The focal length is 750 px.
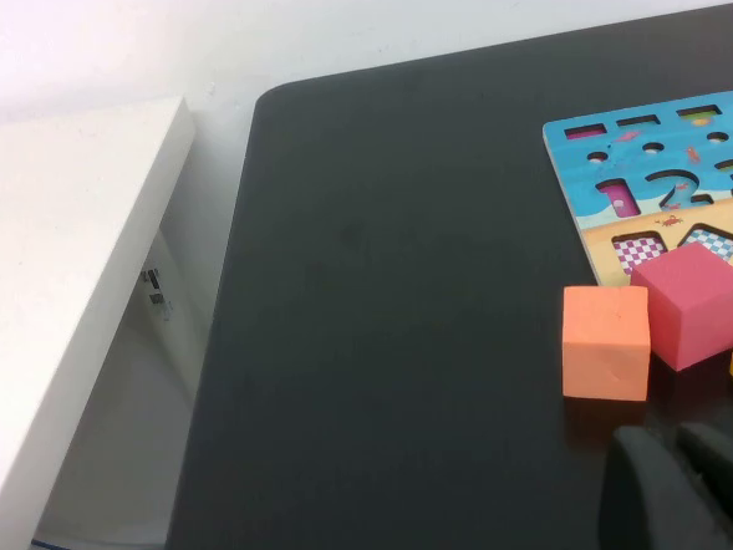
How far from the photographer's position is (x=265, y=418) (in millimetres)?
343

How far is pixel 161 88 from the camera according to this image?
62.9 cm

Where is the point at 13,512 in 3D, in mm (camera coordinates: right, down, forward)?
(-153, 103, 330)

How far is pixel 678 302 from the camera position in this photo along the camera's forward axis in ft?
1.011

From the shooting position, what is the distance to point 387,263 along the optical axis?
16.41 inches

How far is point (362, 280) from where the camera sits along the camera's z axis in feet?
1.338

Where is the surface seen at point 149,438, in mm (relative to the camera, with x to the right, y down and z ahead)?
(-233, 177, 820)

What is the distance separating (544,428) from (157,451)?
0.617 meters

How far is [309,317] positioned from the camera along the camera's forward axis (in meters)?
0.392

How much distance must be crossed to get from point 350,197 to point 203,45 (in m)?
0.224

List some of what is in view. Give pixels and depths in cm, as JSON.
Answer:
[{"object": "white shelf", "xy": [61, 281], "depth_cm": 44.0}, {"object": "orange cube", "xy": [606, 342], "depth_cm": 30.1}]

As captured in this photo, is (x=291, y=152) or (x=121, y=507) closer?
(x=291, y=152)

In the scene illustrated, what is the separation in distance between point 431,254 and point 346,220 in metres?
0.066

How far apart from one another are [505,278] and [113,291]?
0.751 feet

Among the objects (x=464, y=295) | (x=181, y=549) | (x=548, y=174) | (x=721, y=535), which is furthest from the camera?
(x=548, y=174)

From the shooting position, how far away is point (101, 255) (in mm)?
456

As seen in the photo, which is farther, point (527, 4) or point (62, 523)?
point (62, 523)

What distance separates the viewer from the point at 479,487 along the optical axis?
297mm
